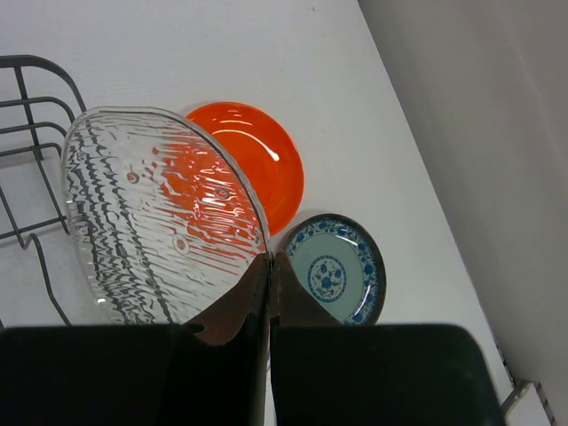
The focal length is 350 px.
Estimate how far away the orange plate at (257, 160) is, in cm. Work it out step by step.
Real size ≈ 14.1 cm
Edges: (221, 102), (297, 210)
Size in the image = √((297 − 221)² + (210 − 102)²) = 132 px
Distance from the camera = focal length × real size ÷ size in the image = 350 × 14.1 ÷ 132 = 37.4 cm
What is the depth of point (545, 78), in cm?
42.1
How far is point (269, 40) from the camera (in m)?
0.434
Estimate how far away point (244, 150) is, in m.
0.385
